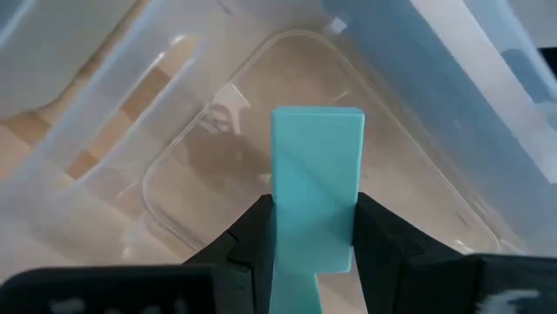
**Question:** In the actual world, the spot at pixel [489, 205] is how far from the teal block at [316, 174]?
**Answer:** I get 11.5 centimetres.

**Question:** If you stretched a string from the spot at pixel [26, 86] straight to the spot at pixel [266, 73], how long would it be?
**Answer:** 11.2 centimetres

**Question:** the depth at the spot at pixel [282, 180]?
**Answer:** Close to 9.3 centimetres.

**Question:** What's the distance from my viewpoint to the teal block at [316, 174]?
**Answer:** Its depth is about 9.2 centimetres.

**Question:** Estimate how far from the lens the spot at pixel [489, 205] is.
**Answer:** Depth: 14.9 centimetres.

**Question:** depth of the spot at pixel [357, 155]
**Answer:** 9.0 centimetres or so.

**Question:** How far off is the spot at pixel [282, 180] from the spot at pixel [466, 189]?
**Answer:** 10.9 centimetres

